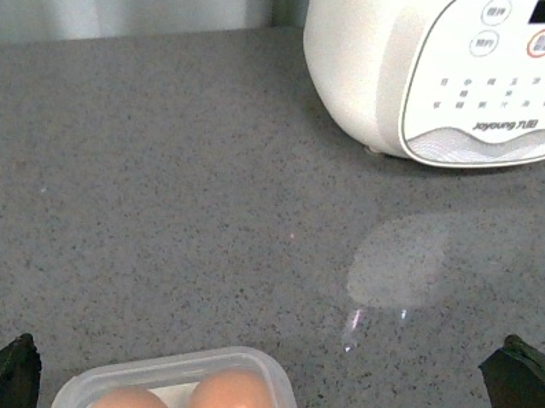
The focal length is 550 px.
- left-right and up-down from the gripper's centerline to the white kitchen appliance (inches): 6 to the right, 1 up
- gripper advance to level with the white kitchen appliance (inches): 10
